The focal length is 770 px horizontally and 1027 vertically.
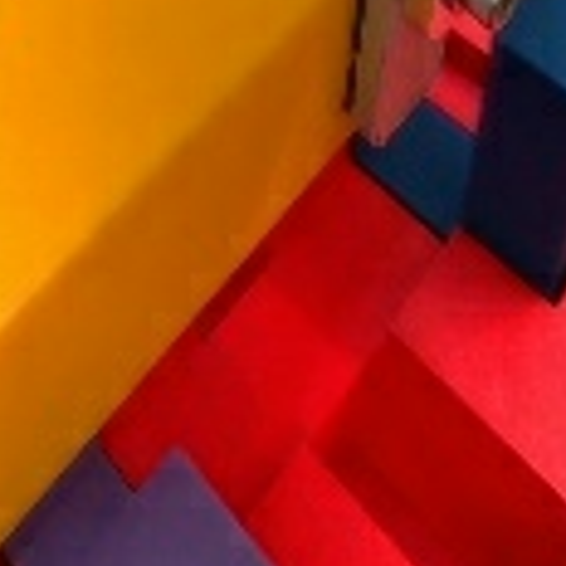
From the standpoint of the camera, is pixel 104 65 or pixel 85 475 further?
pixel 85 475

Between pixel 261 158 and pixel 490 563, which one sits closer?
pixel 261 158

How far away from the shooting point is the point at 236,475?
0.665 ft

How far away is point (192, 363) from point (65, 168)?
0.12 meters

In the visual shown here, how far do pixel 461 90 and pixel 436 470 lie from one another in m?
0.10

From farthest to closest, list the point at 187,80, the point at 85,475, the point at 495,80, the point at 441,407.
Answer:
the point at 441,407, the point at 495,80, the point at 85,475, the point at 187,80

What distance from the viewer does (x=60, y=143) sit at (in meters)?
0.10

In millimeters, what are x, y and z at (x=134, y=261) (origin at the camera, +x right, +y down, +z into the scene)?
(-20, -2, 103)

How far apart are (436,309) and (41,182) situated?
138 mm

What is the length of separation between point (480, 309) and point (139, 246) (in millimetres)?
131

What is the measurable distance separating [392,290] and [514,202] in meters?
0.04

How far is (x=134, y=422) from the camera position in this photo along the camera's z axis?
0.687ft

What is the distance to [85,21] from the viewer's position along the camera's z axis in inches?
4.12

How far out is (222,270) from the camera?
127 mm

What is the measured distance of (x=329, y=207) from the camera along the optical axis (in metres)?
0.24

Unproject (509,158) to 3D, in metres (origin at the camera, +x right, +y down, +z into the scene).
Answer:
(0.058, -0.024, 0.195)

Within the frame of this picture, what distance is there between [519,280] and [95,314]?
145 millimetres

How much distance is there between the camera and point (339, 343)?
21.9 centimetres

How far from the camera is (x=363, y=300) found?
0.22 metres

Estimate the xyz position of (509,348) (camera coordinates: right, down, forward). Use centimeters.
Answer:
(5.9, 1.2, 20.6)

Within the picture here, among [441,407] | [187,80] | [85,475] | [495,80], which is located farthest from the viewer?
[441,407]

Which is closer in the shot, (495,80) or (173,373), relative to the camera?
(495,80)

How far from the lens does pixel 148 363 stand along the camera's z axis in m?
0.12
